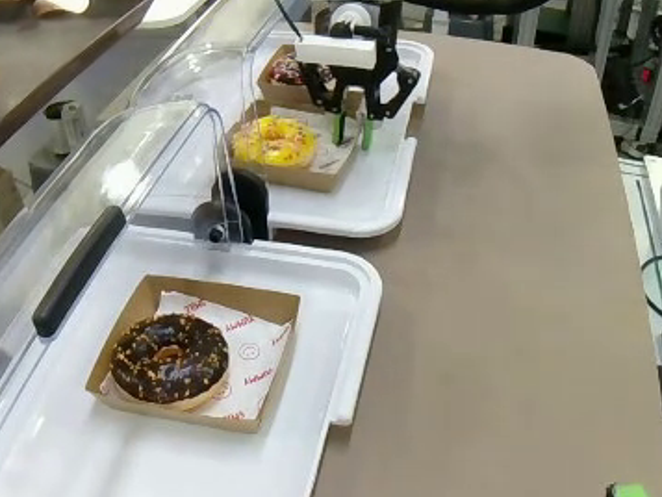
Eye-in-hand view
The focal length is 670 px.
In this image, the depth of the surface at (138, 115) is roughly 505 mm.
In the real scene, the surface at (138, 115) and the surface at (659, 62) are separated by 2277 mm, point to point.
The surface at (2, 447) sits 472 mm from the camera.
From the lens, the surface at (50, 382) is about 522 mm away.
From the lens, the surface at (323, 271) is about 595 mm away.
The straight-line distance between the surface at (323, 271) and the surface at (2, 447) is 312 mm.
